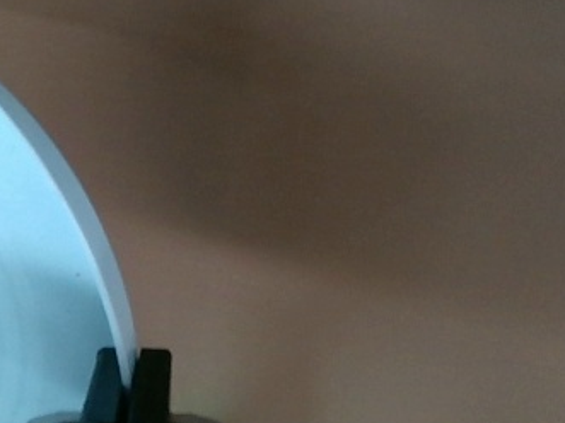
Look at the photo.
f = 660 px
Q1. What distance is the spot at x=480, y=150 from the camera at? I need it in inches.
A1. 18.9

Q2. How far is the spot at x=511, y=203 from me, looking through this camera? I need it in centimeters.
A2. 49.9

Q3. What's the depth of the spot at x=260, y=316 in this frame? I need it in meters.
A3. 0.591

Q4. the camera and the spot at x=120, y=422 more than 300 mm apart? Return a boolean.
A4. False

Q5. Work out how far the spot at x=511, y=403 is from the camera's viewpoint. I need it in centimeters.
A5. 60.0

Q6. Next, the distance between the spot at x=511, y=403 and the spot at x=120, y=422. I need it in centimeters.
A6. 53.1

